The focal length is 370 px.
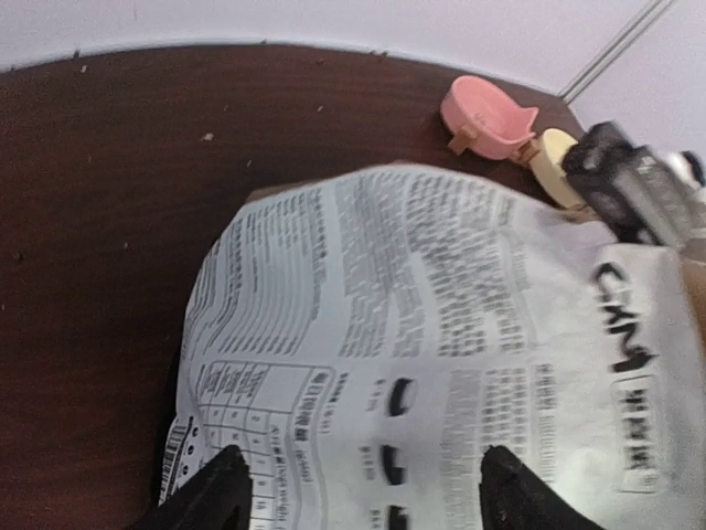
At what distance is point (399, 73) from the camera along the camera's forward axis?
0.496 m

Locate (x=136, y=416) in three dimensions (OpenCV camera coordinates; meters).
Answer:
(-0.171, 0.106, 0.231)

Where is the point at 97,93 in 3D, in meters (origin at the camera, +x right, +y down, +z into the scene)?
(-0.301, -0.207, 0.313)

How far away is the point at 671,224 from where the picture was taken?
96mm

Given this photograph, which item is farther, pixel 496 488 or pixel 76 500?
pixel 76 500

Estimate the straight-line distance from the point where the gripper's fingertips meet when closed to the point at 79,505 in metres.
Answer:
0.262

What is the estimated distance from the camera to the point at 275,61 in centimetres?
41.8

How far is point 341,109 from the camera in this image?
1.377 feet

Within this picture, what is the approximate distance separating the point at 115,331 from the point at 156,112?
0.236 m

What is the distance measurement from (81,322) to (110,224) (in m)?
0.091

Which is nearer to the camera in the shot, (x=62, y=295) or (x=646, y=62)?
(x=62, y=295)

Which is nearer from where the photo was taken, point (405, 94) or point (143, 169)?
point (143, 169)

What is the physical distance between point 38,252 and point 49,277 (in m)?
0.029

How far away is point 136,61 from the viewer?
347 mm

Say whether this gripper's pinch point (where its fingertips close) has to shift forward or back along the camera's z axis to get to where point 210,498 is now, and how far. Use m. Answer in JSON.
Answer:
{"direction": "back", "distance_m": 0.026}

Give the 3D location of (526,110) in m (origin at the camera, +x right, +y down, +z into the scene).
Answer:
(0.234, -0.235, 0.459)

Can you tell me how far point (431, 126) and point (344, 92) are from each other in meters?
0.125

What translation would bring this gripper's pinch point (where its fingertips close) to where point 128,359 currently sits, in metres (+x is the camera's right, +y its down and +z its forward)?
(-0.183, 0.012, 0.151)

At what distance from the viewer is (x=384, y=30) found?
49.4 centimetres

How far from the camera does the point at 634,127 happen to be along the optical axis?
0.608 meters

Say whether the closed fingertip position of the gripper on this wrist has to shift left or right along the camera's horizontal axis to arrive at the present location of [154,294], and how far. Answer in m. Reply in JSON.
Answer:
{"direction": "left", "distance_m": 0.170}

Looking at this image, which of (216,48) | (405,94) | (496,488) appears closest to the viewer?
(496,488)

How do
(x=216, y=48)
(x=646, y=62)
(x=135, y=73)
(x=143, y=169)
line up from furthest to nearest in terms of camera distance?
(x=646, y=62) → (x=216, y=48) → (x=135, y=73) → (x=143, y=169)

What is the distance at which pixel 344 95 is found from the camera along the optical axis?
1.418ft

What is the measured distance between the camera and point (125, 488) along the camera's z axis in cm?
20.7

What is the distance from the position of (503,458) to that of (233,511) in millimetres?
71

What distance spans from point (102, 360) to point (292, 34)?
0.482 m
